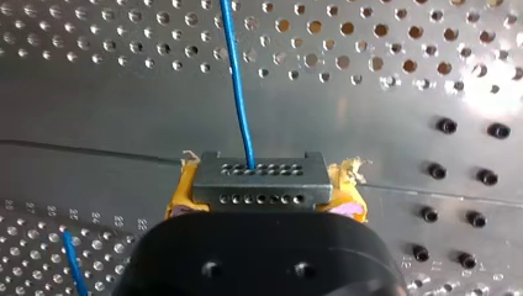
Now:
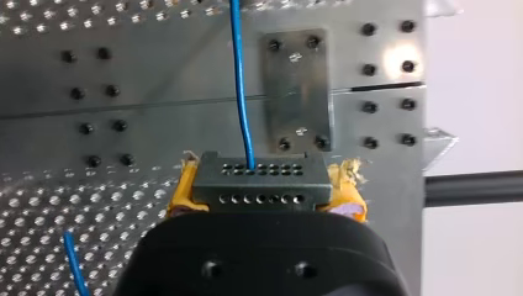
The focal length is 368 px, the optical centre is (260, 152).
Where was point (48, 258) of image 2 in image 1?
out of view
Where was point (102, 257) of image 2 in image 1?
out of view
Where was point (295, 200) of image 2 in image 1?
moved
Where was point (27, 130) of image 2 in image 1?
hidden
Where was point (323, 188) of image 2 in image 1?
moved
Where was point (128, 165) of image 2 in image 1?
[464, 269]
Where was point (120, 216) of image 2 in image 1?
out of view
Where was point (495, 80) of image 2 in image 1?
out of view
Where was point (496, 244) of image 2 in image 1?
out of view
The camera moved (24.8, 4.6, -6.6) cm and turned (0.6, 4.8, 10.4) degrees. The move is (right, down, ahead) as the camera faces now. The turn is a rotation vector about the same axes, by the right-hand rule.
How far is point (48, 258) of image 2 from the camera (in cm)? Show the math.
In image 1: out of view, so can't triangulate
Depth by eye ≈ 36.4 cm
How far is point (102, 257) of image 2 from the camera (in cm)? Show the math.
In image 1: out of view, so can't triangulate
Depth by eye ≈ 35.9 cm
